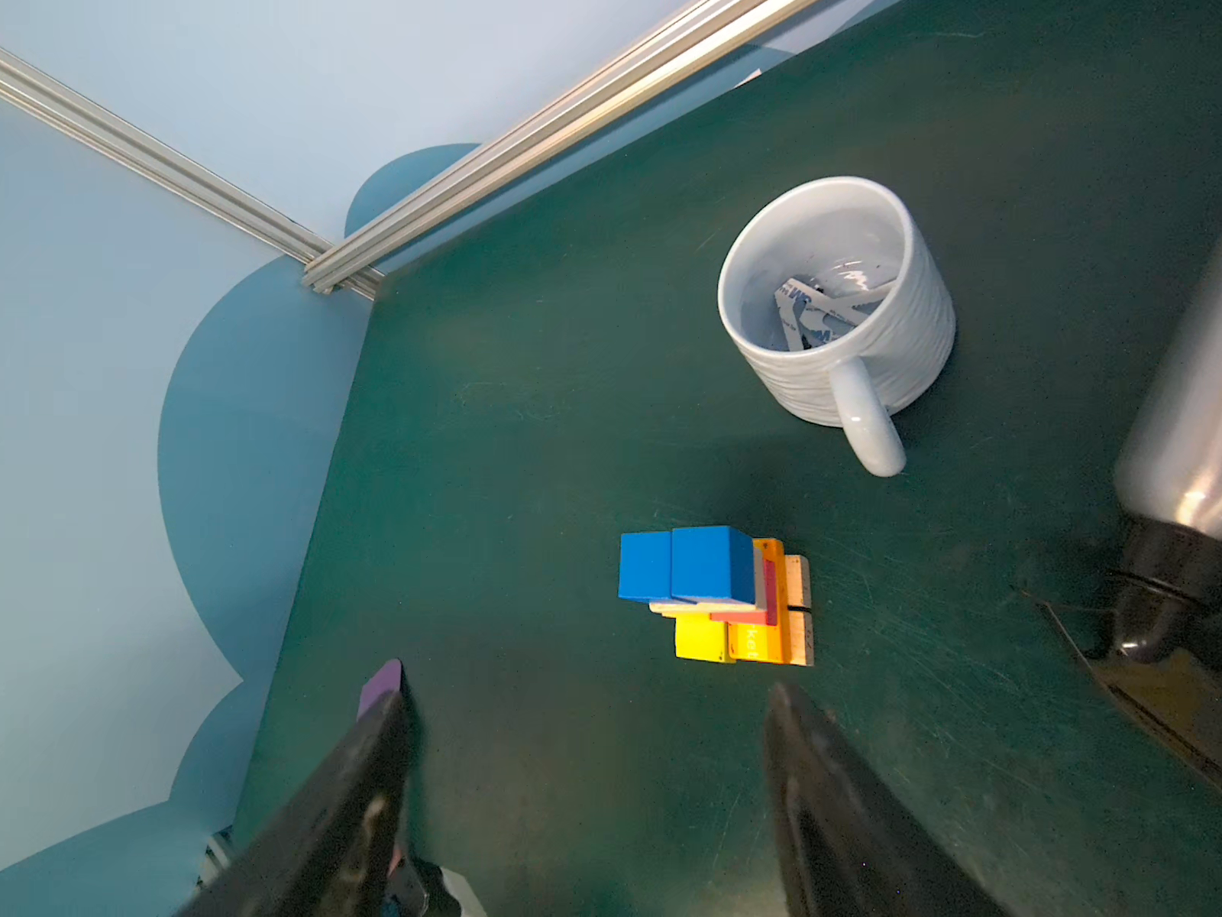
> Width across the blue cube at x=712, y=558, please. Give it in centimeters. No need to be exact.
I'd say 4 cm.
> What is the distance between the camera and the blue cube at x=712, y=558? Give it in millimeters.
Approximately 231 mm.
